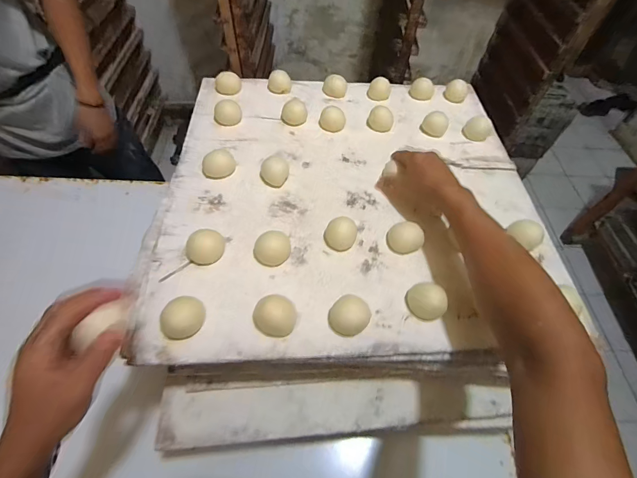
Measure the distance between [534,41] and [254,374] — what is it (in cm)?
172.1

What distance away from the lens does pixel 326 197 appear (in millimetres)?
505

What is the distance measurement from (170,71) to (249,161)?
5.817 ft

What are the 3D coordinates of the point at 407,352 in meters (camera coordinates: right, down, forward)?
(0.107, 0.136, 0.375)

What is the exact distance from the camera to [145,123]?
179.6 centimetres

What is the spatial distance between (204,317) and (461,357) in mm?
315

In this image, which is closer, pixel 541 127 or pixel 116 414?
pixel 116 414

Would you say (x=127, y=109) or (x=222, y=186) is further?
(x=127, y=109)

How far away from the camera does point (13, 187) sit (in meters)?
0.84

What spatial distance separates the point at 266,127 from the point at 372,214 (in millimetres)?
263

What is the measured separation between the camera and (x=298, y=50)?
1798 millimetres

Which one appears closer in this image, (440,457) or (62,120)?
(440,457)

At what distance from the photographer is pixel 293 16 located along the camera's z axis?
5.513ft

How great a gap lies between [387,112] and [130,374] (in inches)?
26.33

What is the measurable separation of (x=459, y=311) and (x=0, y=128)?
3.734 feet

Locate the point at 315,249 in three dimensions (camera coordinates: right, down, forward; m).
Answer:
(-0.003, 0.016, 0.448)

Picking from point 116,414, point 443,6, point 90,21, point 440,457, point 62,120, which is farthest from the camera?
point 443,6

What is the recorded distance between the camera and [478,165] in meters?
0.56

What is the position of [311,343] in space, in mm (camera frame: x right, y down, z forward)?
(-8, 125, 375)

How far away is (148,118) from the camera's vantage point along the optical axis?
1821 mm

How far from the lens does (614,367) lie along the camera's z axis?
4.626 feet

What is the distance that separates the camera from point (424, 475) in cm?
51.5

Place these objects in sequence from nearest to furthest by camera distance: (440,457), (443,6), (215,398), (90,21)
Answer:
1. (215,398)
2. (440,457)
3. (90,21)
4. (443,6)
